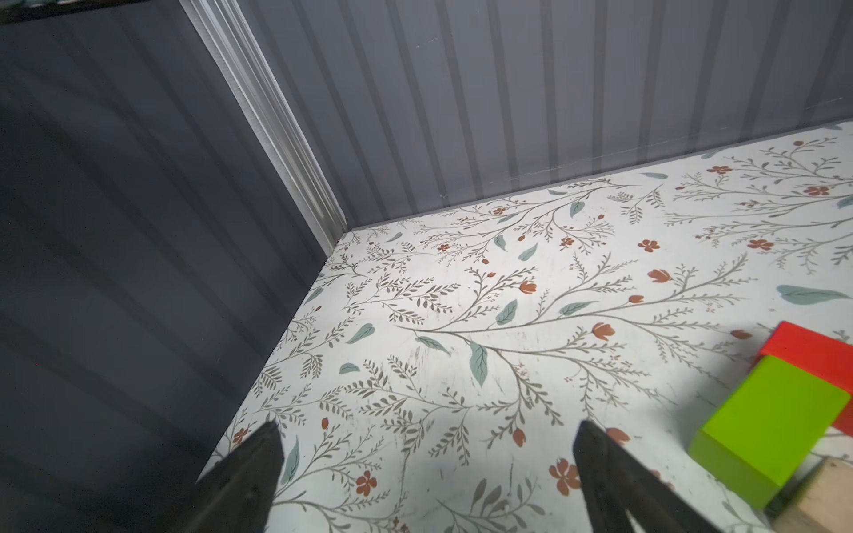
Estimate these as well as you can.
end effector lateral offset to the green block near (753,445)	Right 5.8 in.
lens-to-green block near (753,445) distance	5.3 in.
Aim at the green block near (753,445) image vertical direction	Down.
